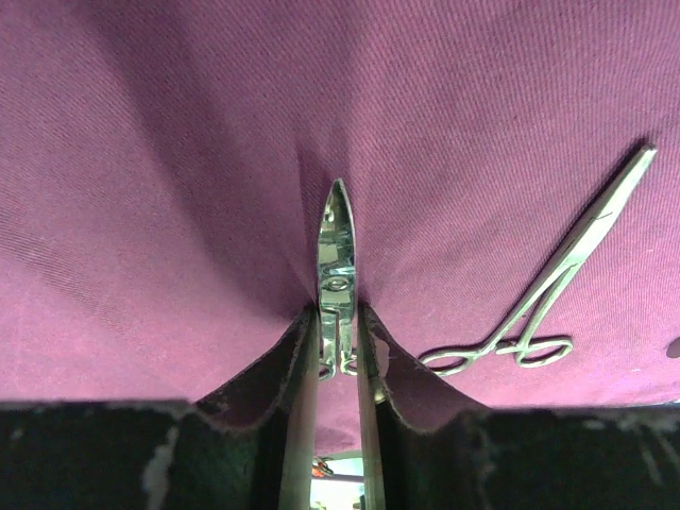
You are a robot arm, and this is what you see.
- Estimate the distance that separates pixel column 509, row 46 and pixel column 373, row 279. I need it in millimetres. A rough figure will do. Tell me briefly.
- Looks like 74 mm.
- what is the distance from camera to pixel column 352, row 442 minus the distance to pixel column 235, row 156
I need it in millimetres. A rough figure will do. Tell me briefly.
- 228 mm, approximately.
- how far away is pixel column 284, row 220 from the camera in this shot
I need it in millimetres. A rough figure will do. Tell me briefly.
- Approximately 103 mm.
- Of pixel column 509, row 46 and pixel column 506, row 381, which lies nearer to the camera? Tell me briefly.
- Pixel column 509, row 46 is the nearer one.
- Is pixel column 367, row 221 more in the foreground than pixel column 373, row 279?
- Yes
